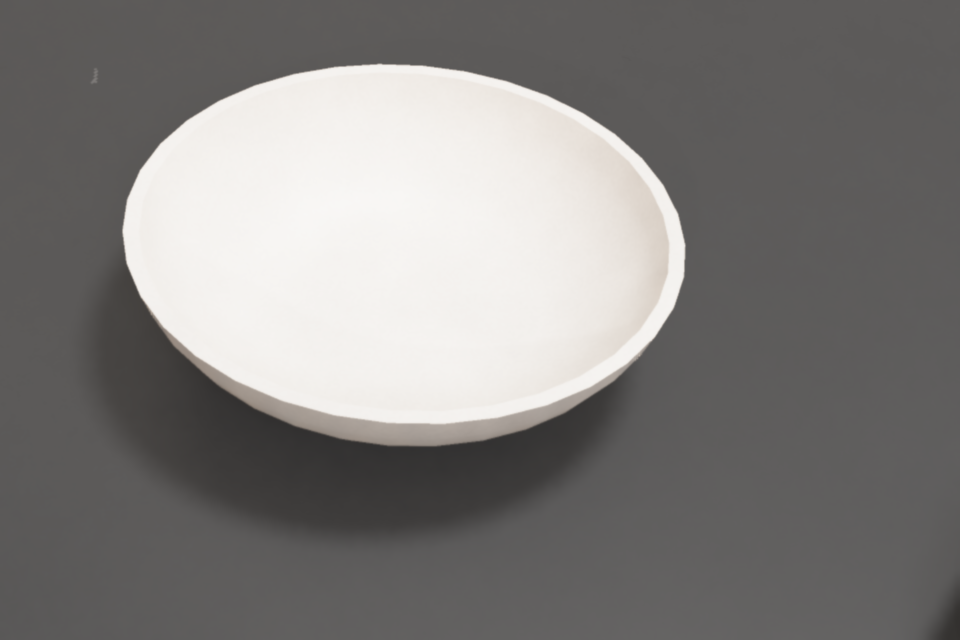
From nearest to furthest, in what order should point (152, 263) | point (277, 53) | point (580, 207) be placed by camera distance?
point (152, 263) < point (580, 207) < point (277, 53)

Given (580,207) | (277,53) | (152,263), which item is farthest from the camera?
(277,53)

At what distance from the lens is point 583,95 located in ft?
1.372

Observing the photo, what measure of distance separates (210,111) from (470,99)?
5.7 cm

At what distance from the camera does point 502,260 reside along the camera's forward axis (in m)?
0.363

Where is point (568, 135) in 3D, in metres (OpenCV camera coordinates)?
(0.019, -0.040, 0.364)

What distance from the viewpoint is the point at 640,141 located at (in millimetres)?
406

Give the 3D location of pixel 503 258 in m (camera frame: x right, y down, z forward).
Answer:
(0.005, -0.013, 0.363)

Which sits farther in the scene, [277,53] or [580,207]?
[277,53]

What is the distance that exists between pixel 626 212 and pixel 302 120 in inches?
2.90

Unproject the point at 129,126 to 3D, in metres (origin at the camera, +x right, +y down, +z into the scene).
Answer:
(-0.082, -0.045, 0.393)

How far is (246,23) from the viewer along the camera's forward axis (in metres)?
0.429

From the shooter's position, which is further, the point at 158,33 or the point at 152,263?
the point at 158,33

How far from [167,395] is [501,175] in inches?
3.55

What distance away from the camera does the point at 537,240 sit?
364 millimetres

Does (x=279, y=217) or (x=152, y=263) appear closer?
(x=152, y=263)

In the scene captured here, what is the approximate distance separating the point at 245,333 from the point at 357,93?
0.213 ft

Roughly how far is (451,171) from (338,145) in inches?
1.00

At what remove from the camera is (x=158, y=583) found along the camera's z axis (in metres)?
0.296

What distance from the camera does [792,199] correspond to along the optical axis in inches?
15.50

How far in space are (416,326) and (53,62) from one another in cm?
12.8

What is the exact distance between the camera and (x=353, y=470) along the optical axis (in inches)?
12.59

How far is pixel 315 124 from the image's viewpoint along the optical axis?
1.210 feet
